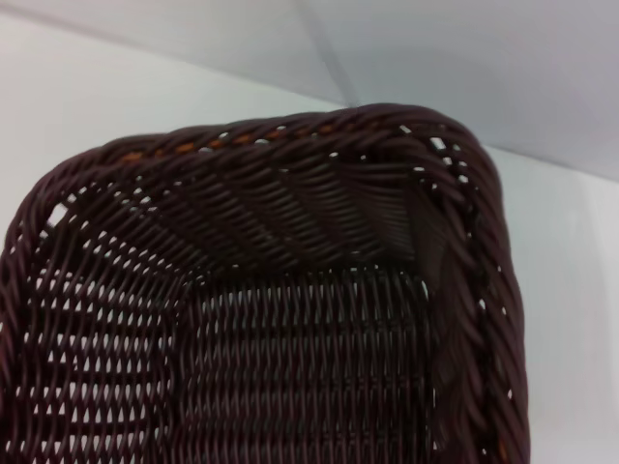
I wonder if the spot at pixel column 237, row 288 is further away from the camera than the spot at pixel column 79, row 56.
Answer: no
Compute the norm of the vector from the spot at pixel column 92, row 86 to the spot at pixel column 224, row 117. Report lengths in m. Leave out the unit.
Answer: 0.12
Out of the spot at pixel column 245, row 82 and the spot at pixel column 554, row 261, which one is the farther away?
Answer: spot at pixel column 245, row 82
